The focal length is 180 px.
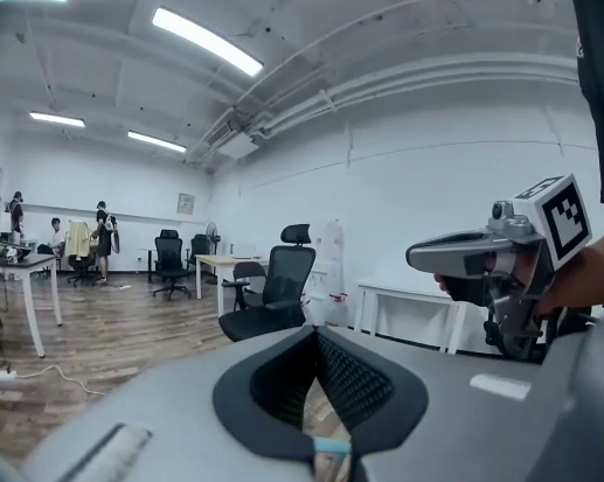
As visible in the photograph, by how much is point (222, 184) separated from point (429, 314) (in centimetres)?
491.9

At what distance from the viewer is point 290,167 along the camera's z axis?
274.6cm

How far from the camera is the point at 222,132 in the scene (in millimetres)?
2679

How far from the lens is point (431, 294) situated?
0.96 m

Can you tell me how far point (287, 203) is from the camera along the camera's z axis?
8.886 ft

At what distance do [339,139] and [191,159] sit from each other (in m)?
3.93

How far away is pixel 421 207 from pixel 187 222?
204.95 inches

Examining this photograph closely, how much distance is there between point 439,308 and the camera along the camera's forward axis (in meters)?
1.35

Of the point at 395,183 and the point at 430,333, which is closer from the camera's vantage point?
the point at 430,333

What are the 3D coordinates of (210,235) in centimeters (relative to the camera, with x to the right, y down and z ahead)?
(-207.2, -14.0, 378.3)

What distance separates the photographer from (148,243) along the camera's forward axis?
3670mm

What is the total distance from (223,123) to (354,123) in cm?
236.9

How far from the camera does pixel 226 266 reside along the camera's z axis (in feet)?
7.09

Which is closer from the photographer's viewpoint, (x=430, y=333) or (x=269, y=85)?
(x=430, y=333)

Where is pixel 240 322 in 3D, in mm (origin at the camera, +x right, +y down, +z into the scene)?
(-446, 581, 1156)

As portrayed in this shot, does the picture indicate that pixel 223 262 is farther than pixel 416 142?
Yes

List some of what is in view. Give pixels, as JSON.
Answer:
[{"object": "teal broom", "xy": [334, 448]}]

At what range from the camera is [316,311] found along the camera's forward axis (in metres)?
1.93
